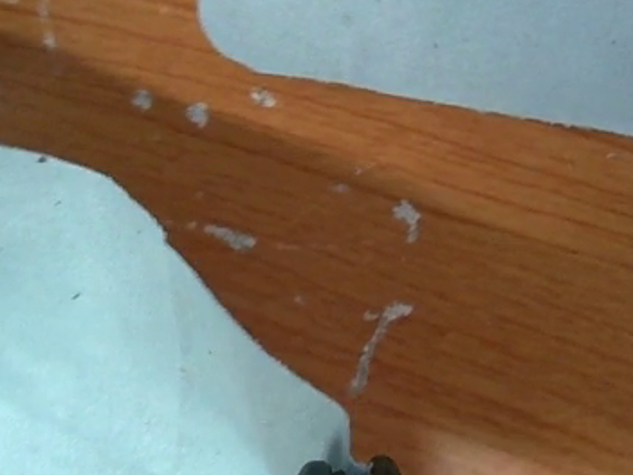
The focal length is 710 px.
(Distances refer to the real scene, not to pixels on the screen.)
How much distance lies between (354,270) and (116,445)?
2.39 inches

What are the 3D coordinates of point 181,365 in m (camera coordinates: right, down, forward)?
(-0.026, 0.025, 0.136)

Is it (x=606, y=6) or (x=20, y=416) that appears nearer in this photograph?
(x=606, y=6)

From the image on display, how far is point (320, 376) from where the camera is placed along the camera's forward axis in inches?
5.30

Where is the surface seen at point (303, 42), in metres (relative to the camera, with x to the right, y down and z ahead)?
(-0.002, -0.036, 0.131)

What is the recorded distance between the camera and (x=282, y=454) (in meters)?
0.130

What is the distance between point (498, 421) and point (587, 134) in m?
0.053

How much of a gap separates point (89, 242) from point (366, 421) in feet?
0.208

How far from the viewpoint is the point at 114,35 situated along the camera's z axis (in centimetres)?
14.2

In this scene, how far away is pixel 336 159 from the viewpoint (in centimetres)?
13.1

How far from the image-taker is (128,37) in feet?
0.464

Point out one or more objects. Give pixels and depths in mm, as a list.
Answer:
- table (628, 358): 119 mm

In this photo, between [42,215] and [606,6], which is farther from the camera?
[42,215]

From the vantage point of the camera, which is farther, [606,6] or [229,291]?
[229,291]

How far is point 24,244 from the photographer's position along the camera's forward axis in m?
0.139

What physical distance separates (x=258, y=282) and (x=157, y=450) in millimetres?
39

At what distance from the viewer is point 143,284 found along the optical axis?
0.448ft

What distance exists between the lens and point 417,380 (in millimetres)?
130
